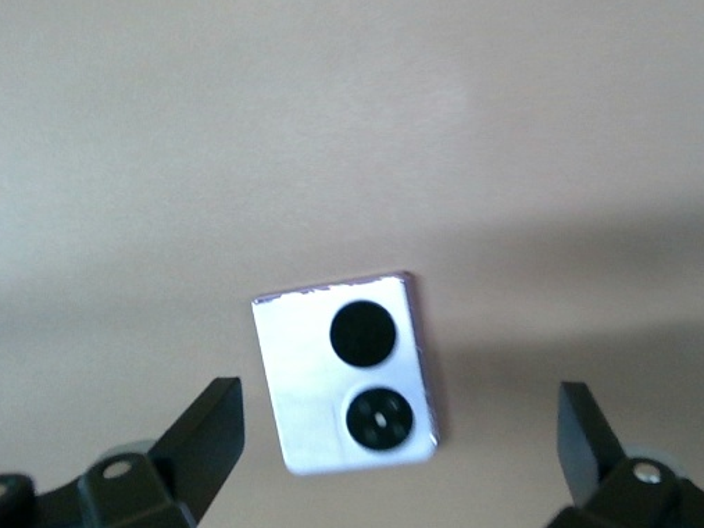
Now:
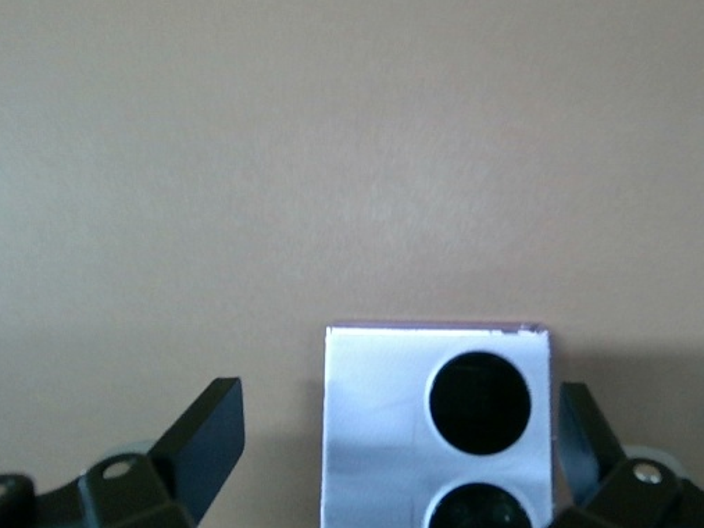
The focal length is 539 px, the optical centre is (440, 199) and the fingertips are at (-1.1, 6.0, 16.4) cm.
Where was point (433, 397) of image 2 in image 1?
[332, 335]
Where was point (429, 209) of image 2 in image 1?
[313, 201]
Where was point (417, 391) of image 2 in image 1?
[321, 333]
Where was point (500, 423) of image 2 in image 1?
[377, 346]
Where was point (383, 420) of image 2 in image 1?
[303, 356]
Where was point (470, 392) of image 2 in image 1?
[355, 327]
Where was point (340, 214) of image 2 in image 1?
[250, 215]
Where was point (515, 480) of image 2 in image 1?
[395, 380]
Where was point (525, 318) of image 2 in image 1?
[391, 269]
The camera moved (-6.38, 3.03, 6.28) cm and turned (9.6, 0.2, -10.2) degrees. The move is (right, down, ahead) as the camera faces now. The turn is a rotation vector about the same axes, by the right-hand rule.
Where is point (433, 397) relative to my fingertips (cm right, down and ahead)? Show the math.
In image 1: (332, 335)
Lens distortion: small
With the camera's turn undone = (332, 335) rotated by (-9.6, -0.2, 10.2) degrees = (292, 413)
Parallax in x = 292 − 433 = -141 px
Pixels from centre = 292 − 440 = -148 px
Depth = (focal length × move right − pixels from centre × move ahead) ÷ parallax = (539 × (-6.38) − (-148) × 6.28) ÷ (-141) = (-3438.82 − (-929.44)) ÷ (-141) = -2509.38 ÷ (-141) = 17.8 cm
Right of the camera = (x − centre x) × depth ÷ focal length = (433 − 440) × 17.8 ÷ 539 = -0.2 cm
Down from the camera = (y − centre y) × depth ÷ focal length = (397 − 199) × 17.8 ÷ 539 = 6.5 cm
Offset = (right, down, depth) − fingertips = (-0.2, 6.5, 17.8) − (-1.1, 6.0, 16.4) = (0.9, 0.5, 1.4) cm
If I closed now, would that point be between the fingertips? maybe
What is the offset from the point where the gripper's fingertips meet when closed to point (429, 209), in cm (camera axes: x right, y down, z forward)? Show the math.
In image 1: (313, 201)
Lens distortion: small
With the camera's turn undone = (313, 201) rotated by (-9.6, -0.2, 10.2) degrees = (303, 269)
Parallax in x = 303 − 429 = -126 px
Pixels from centre = 303 − 440 = -137 px
Depth = (focal length × move right − pixels from centre × move ahead) ÷ parallax = (539 × (-6.38) − (-137) × 6.28) ÷ (-126) = (-3438.82 − (-860.36)) ÷ (-126) = -2578.46 ÷ (-126) = 20.5 cm
Right of the camera = (x − centre x) × depth ÷ focal length = (429 − 440) × 20.5 ÷ 539 = -0.4 cm
Down from the camera = (y − centre y) × depth ÷ focal length = (209 − 199) × 20.5 ÷ 539 = 0.4 cm
Offset = (right, down, depth) − fingertips = (-0.4, 0.4, 20.5) − (-1.1, 6.0, 16.4) = (0.7, -5.6, 4.1) cm
If I closed now, would that point be between the fingertips? no
